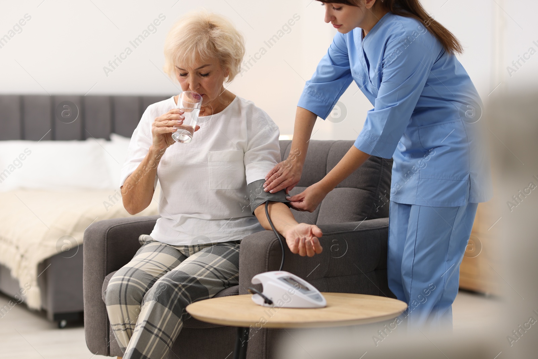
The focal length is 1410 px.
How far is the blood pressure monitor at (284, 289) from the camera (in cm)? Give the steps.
Opposite edges: (251, 296), (323, 296)
True span ≈ 17.8 cm
Span in the image = 323 − 251 = 72 px
Distance = focal length × true span / span in the image = 1410 × 17.8 / 72 = 348.6 cm
